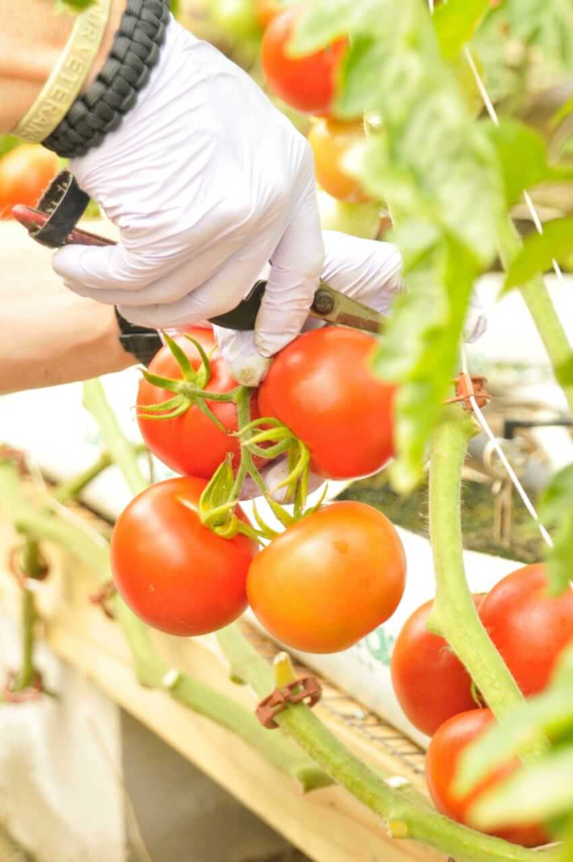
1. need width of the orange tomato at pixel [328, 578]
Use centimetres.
6.8 centimetres
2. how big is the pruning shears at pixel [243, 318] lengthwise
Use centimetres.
18.0 centimetres
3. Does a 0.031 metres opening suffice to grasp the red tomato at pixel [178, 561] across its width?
nope
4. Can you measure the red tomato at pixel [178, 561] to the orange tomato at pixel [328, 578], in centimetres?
7.5 centimetres
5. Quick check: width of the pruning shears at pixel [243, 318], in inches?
2.3 inches
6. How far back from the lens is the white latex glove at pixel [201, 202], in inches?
27.2 inches
